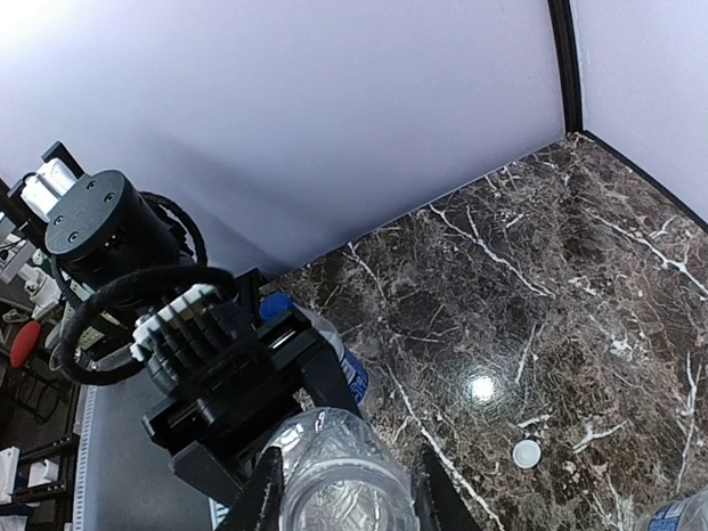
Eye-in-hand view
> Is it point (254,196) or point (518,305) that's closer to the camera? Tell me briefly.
Of point (518,305) and point (254,196), the one nearer the lens is point (518,305).
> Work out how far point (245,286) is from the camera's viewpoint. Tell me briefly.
Along the camera's viewing axis, point (245,286) is 714 millimeters out.
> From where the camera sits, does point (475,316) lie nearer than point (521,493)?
Nope
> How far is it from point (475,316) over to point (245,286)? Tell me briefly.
Straight-line distance, point (475,316) to point (245,286): 422 millimeters.
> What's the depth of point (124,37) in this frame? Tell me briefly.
Point (124,37) is at a depth of 416 millimeters.
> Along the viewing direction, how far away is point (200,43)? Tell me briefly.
Along the camera's viewing axis, point (200,43) is 459 millimeters out.
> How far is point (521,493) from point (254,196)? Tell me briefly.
The distance separating point (521,493) and point (254,196) is roughly 583 millimeters.
